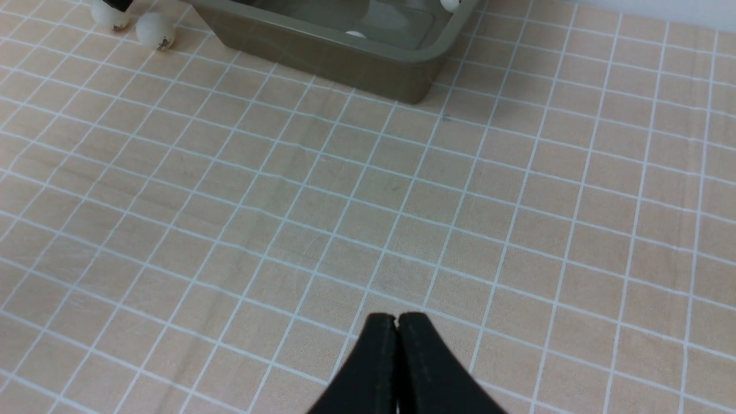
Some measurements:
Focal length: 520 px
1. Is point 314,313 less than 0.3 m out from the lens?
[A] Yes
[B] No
B
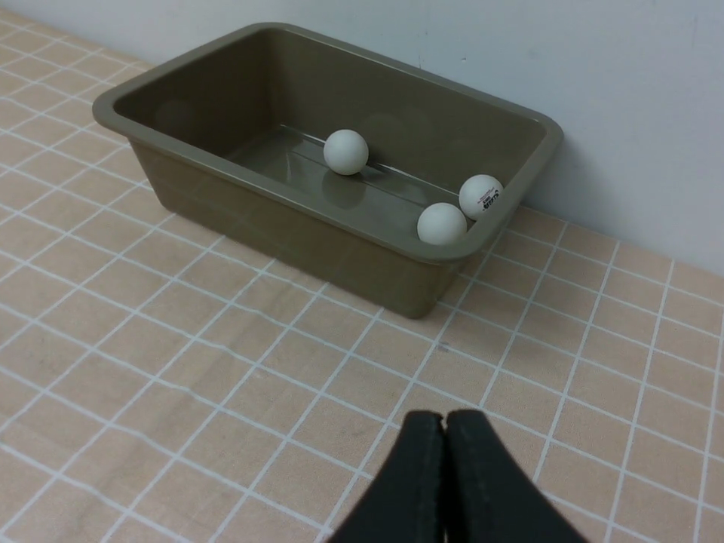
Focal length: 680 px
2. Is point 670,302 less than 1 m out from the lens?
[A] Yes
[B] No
A
